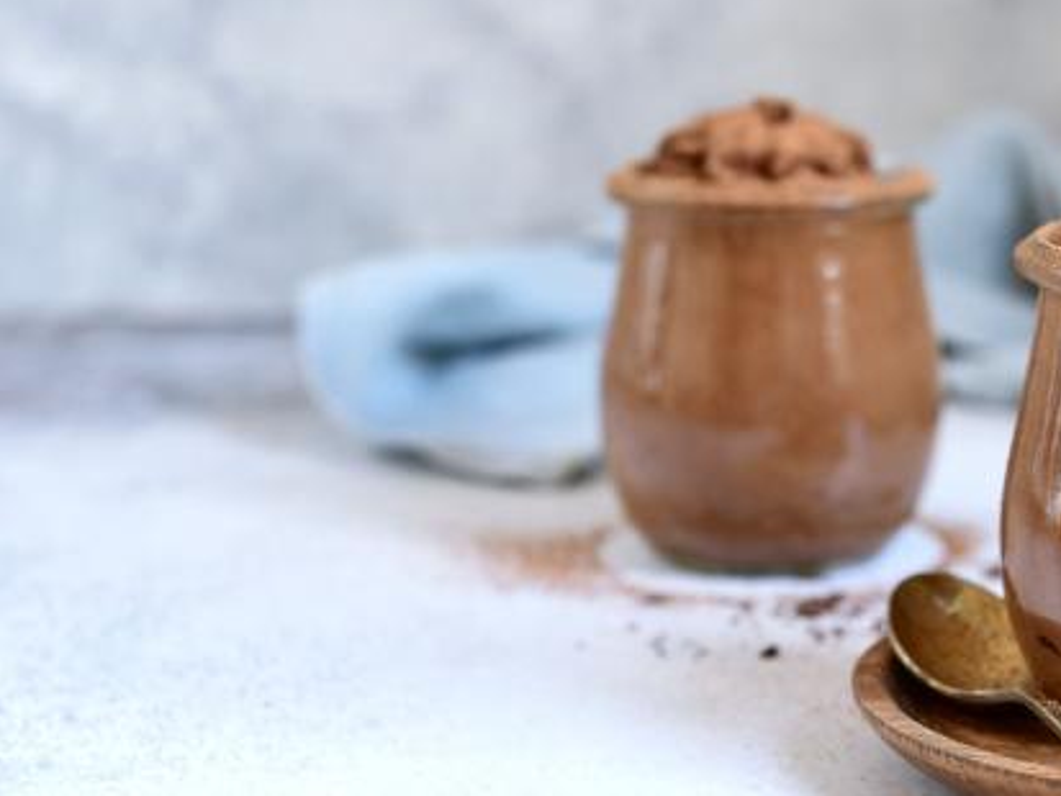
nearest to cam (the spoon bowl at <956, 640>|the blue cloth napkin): The spoon bowl
